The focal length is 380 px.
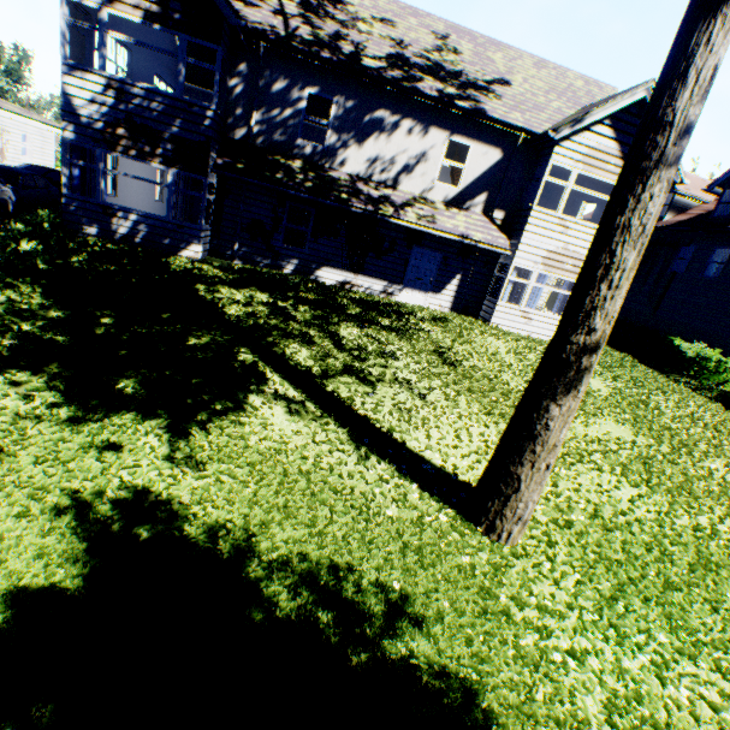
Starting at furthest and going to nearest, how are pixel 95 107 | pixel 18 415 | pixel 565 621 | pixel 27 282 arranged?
pixel 95 107, pixel 27 282, pixel 18 415, pixel 565 621

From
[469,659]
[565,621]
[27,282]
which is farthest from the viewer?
[27,282]

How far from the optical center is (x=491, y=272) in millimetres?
15551

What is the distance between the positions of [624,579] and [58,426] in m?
7.75

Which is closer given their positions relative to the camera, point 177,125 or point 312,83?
point 177,125

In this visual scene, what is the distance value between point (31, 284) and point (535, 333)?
15601 mm

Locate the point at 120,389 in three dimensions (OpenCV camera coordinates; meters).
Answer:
(-3.63, 0.37, 5.76)

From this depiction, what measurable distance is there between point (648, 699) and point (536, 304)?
18.3 m

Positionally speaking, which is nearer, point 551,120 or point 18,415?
point 18,415

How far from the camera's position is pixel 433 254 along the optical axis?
15.1m

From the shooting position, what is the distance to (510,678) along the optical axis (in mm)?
3659

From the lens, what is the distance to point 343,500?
16.5ft

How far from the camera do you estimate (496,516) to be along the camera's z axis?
5.14 m

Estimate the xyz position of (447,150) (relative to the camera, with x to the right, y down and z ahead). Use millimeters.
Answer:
(6567, -16819, 30487)

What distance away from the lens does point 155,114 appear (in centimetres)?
1161

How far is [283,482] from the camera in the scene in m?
5.09

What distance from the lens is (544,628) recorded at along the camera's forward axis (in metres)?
4.25

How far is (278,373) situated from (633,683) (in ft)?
21.2

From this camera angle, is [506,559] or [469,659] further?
[506,559]

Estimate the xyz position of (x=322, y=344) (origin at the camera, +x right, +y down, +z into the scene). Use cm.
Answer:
(-99, -47, 917)

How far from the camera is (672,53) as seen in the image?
390 centimetres

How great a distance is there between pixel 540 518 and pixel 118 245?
13.2 m

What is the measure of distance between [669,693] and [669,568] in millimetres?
2185
